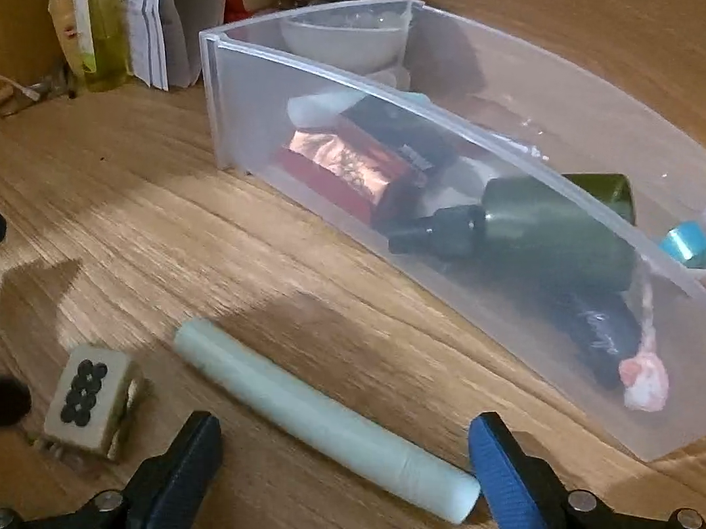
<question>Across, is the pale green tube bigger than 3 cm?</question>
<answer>No.</answer>
